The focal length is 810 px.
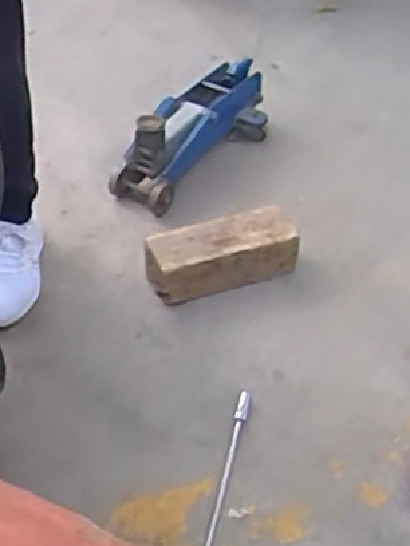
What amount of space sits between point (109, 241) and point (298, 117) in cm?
53.8

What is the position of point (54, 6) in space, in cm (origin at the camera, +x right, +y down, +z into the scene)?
(-37.2, -65.4, 200.3)

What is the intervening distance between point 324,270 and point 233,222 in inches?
7.06

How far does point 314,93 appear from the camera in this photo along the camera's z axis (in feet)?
5.887

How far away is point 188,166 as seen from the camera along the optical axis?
1559 mm

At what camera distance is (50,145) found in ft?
5.491

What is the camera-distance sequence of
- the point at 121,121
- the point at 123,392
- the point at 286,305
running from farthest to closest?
1. the point at 121,121
2. the point at 286,305
3. the point at 123,392

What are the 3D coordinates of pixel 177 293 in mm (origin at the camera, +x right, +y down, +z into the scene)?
(-46, 34, 1331)

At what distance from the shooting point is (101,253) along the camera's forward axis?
4.710ft

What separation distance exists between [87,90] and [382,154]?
0.661 metres

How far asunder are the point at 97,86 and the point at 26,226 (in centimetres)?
60.4

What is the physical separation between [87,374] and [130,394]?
7.7cm

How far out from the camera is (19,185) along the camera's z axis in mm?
1297

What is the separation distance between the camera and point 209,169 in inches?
63.02

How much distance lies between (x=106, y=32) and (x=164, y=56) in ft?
0.546

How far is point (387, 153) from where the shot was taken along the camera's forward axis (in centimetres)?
162.4

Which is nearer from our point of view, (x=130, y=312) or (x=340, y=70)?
(x=130, y=312)

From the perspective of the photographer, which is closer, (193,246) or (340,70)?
(193,246)

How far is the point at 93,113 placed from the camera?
5.661ft

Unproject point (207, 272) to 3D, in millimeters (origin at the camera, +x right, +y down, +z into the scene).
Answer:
(2, -1, 1323)

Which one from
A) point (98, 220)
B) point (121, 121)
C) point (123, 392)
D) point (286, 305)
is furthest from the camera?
point (121, 121)

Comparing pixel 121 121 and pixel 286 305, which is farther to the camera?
pixel 121 121

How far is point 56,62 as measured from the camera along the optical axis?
1863 mm
